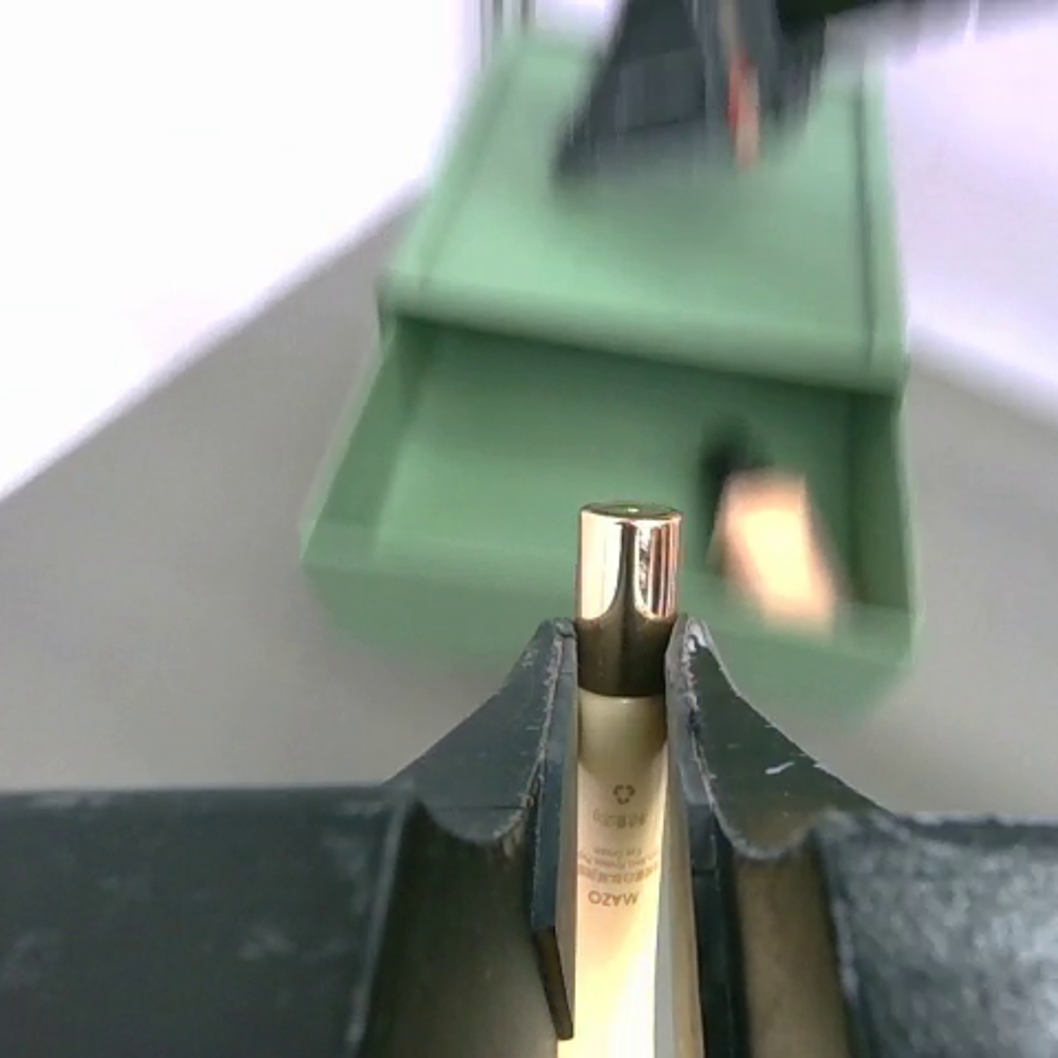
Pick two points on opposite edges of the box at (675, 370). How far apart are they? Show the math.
Actual size ≈ 18.7 cm
Edges: (381, 335), (900, 398)
Size in pixels = sqrt((900 - 381)^2 + (398 - 335)^2) = 523 px
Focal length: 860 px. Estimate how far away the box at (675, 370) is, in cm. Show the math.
Distance = focal length * actual size / size in pixels = 860 * 18.7 / 523 = 30.7 cm
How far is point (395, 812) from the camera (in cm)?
4.0
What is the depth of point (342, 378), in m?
0.576
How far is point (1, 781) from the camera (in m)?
0.400
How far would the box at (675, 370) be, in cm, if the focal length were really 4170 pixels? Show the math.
Distance = focal length * actual size / size in pixels = 4170 * 18.7 / 523 = 149.1 cm
